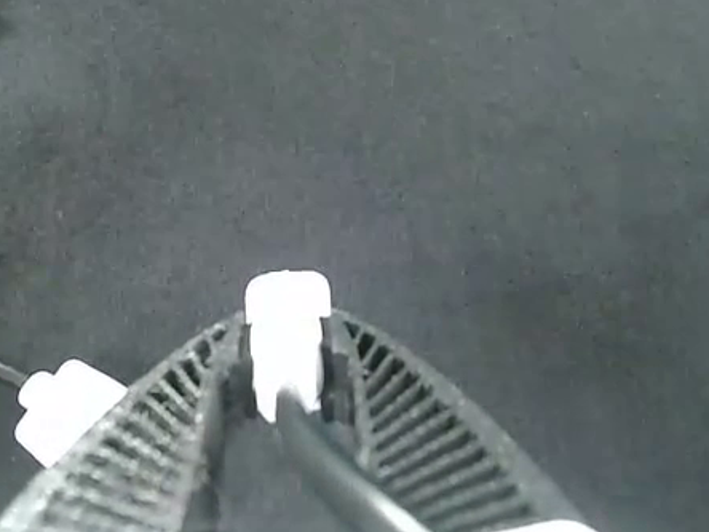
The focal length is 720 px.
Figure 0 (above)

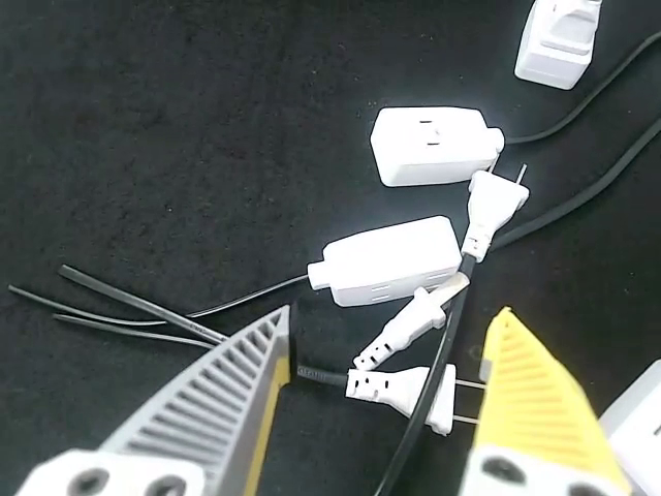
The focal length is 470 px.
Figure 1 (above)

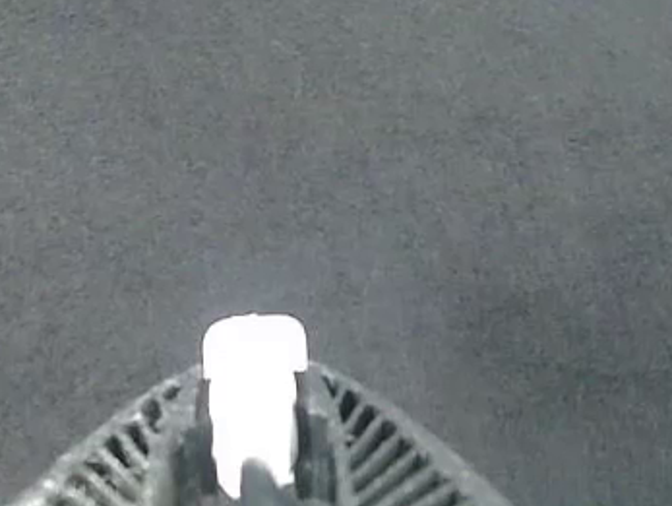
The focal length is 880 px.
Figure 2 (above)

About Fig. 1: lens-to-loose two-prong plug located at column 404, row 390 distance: 168 mm
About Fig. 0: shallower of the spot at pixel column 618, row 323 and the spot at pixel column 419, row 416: the spot at pixel column 419, row 416
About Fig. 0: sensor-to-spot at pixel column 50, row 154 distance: 251 mm
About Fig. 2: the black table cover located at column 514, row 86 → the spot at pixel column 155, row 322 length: 130 mm
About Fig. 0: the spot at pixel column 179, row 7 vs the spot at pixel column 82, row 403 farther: the spot at pixel column 179, row 7
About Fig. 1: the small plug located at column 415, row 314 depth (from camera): 175 mm
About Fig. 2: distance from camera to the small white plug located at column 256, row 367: 128 mm
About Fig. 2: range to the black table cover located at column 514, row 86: 272 mm
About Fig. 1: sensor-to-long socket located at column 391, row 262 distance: 174 mm
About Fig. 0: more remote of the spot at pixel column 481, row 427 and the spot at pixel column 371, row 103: the spot at pixel column 371, row 103
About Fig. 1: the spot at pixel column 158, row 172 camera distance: 218 mm
